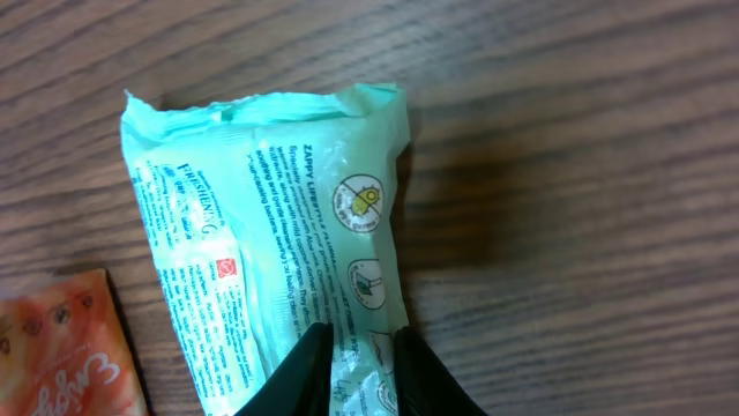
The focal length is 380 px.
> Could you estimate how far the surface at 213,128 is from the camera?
approximately 9.4 centimetres
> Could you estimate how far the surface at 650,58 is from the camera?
approximately 9.6 centimetres
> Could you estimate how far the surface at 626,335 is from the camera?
approximately 11.2 centimetres
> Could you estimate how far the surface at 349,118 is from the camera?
approximately 8.6 centimetres
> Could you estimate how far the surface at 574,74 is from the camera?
approximately 10.0 centimetres
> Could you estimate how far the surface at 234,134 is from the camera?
approximately 8.9 centimetres
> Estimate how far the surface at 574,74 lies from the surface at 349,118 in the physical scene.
approximately 6.3 centimetres
